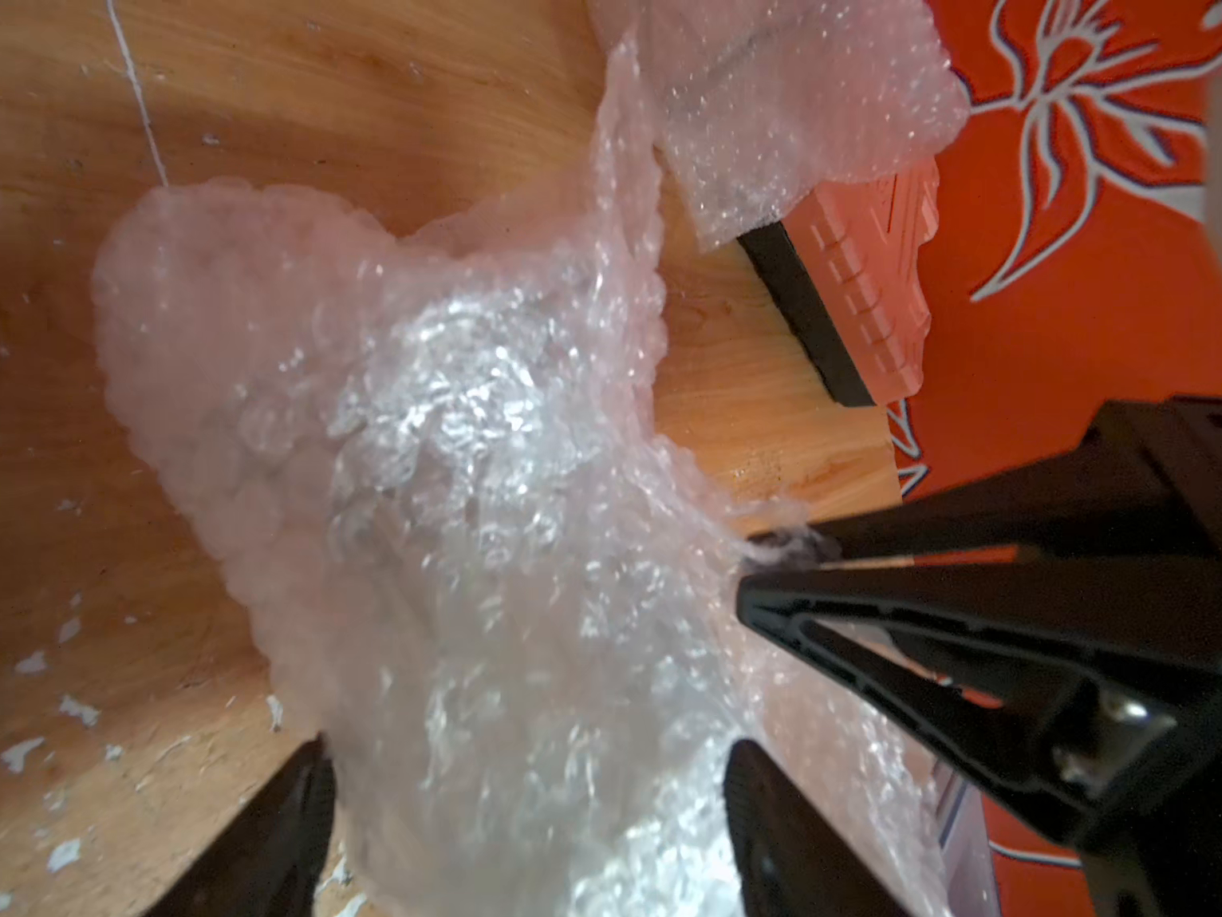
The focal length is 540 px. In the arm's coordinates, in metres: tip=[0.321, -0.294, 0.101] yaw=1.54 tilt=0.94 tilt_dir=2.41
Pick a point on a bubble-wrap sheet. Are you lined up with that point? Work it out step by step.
Bubble-wrap sheet: at (384, 407)
Going straight down, the gripper lands at: (350, 697)
Gap right in the image: about -0.033 m, after correcting for the viewing angle (in raw pixels, the point is right of the landing spot)
Gap up in the image: about 0.055 m
Image right, in the arm's axes = (cos(yaw), sin(yaw)) = (cos(1.54), sin(1.54)) = (0.031, 1.000)
Image up, in the arm's axes = (-sin(yaw), cos(yaw)) = (-1.000, 0.031)
Move = gap right * image right + gap up * image up = -0.033 * (0.031, 1.000) + 0.055 * (-1.000, 0.031) = (-0.056, -0.031) m
New position = tip + move = (0.321, -0.294) + (-0.056, -0.031) = (0.265, -0.325) m
Length of the move = sqrt((-0.056)^2 + (-0.031)^2) = 0.064 m
Lined up (within 0.02 m)? 0.064 >= 0.02, so no
